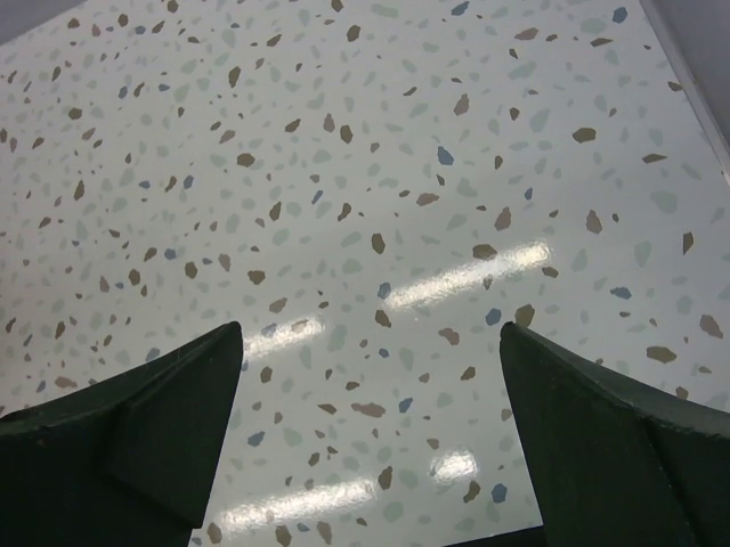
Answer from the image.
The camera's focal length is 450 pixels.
From where this photo was taken, how far away is point x=265, y=455?
(A) 91.3 cm
(B) 42.1 cm
B
Determine whether point x=303, y=458 is located at a distance greater than 31 cm from the camera.
(A) No
(B) Yes
B
Where along the depth axis is point x=168, y=250, counting from the camera?
(A) 48.1 cm
(B) 30.0 cm
A
Is point x=597, y=41 out past 20 cm from the camera?
(A) No
(B) Yes
B
How much more distant than point x=516, y=369 is point x=300, y=492?
(A) 27.4 cm
(B) 14.9 cm
A
Point x=597, y=95 is how far from the camera?
(A) 39.6 cm
(B) 23.7 cm
A
